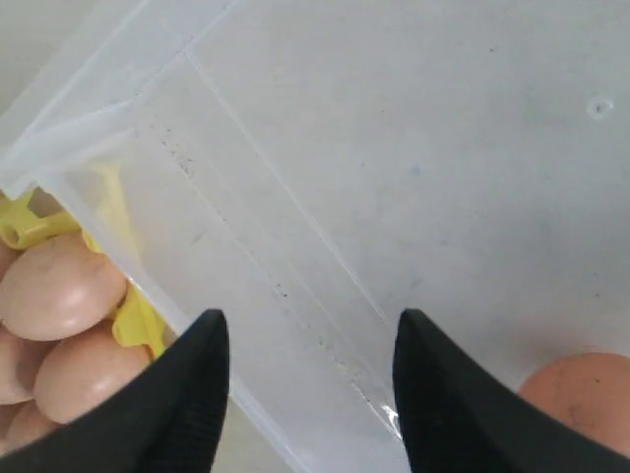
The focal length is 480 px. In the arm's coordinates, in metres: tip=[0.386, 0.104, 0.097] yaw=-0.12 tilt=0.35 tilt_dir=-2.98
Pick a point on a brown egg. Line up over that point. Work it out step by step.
Brown egg: at (62, 288)
Going straight down, the gripper lands at: (389, 194)
Error right in the image ≈ -0.122 m
Error up in the image ≈ -0.038 m
Image right, in the arm's axes = (cos(yaw), sin(yaw)) = (cos(-0.12), sin(-0.12)) = (0.993, -0.120)
Image up, in the arm's axes = (-sin(yaw), cos(yaw)) = (0.120, 0.993)
Move = error right × image right + error up × image up = -0.122 × (0.993, -0.120) + (-0.038) × (0.120, 0.993) = (-0.126, -0.023) m
Target = tip + move = (0.386, 0.104) + (-0.126, -0.023) = (0.260, 0.081) m
Distance to move = √((-0.126)² + (-0.023)²) = 0.128 m
Lined up before moving (within 0.02 m)? 0.128 ≥ 0.02, so no
